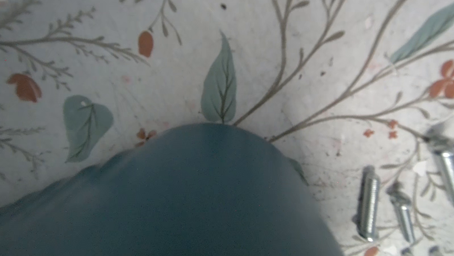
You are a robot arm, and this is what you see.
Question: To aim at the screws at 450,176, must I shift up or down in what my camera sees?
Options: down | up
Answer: up

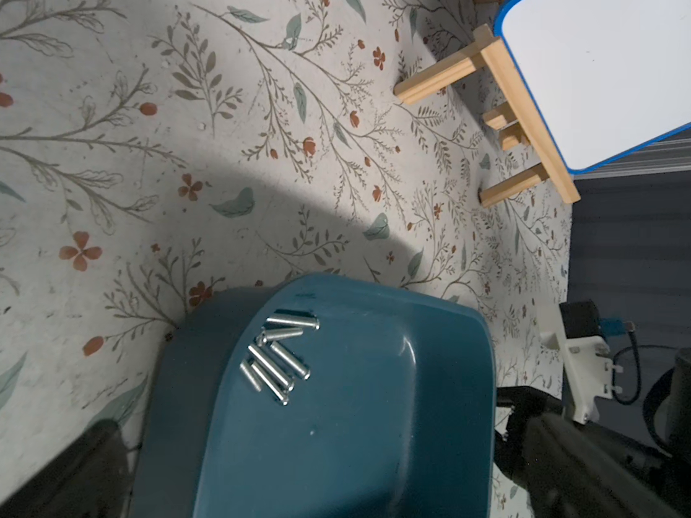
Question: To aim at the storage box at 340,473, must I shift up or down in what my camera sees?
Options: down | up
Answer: down

